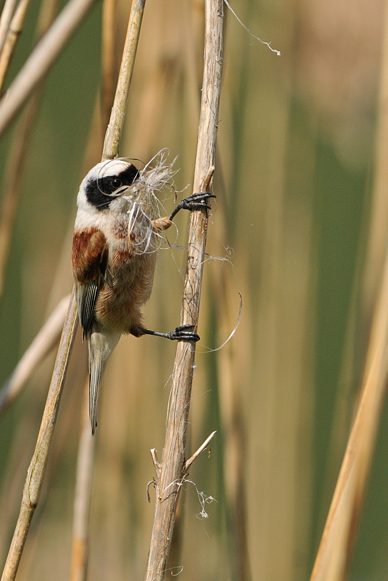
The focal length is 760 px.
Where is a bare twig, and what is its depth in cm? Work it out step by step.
Location: (198, 451)
Opposite edges: (184, 469), (216, 430)
Apparent size = √((216 − 184)² + (469 − 430)²) = 50 px
Real size ≈ 1.7 cm
Distance = focal length × real size / apparent size = 760 × 1.7 / 50 = 25.8 cm
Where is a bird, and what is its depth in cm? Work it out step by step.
Location: (117, 262)
Opposite edges: (94, 432), (124, 160)
Apparent size = √((124 − 94)² + (432 − 160)²) = 274 px
Real size ≈ 11.3 cm
Distance = focal length × real size / apparent size = 760 × 11.3 / 274 = 31.3 cm
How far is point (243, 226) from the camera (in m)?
0.401
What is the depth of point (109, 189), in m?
0.299
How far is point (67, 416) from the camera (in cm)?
35.9
